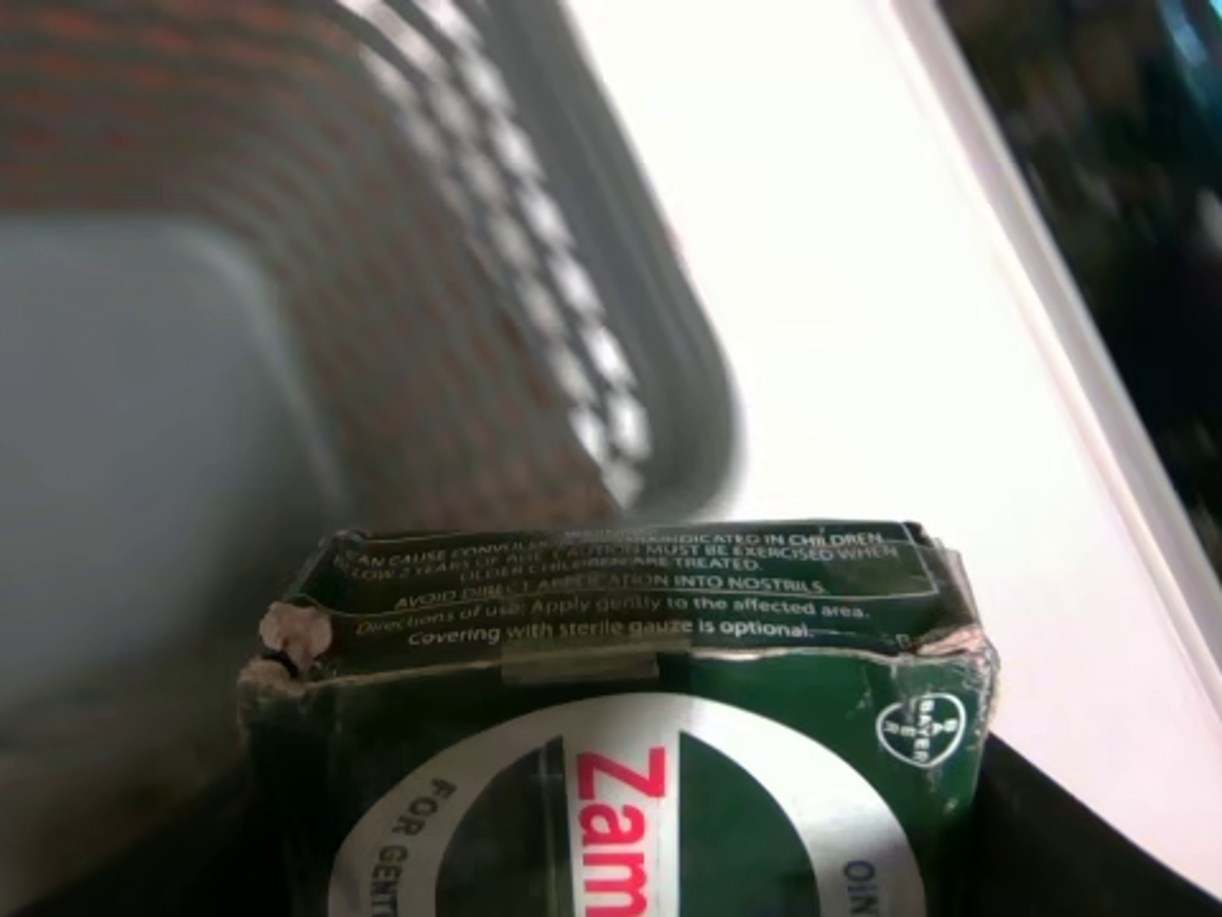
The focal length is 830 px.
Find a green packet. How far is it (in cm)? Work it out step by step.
Location: (622, 722)
Edge pixels: (243, 719), (986, 719)
Apparent size = 986 - 243 = 743 px
True size ≈ 6.1 cm
Distance = focal length × true size / apparent size = 830 × 6.1 / 743 = 6.8 cm
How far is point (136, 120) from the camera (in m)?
0.380
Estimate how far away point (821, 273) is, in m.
0.567
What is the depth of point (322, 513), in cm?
47.7
